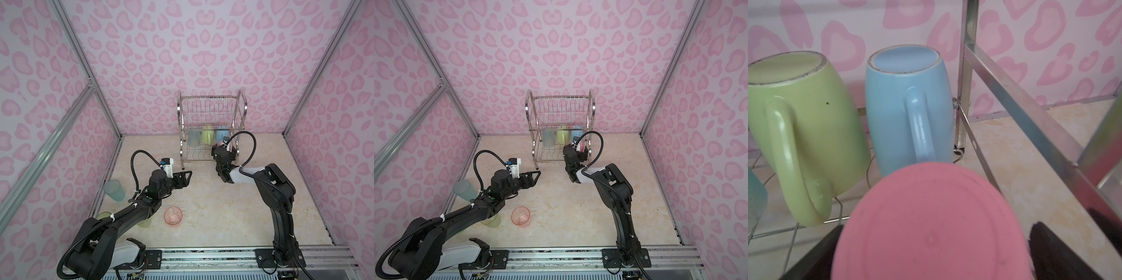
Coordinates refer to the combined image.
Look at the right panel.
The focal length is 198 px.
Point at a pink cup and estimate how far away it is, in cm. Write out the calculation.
Pixel: (932, 236)
Edges: (842, 230), (1021, 230)
Span in pixels = 1021 - 842 = 179 px
Real span: about 5.6 cm
Depth = focal length * real span / span in pixels = 198 * 5.6 / 179 = 6.2 cm
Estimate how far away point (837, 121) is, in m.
0.155
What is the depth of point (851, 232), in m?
0.062
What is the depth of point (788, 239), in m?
0.205
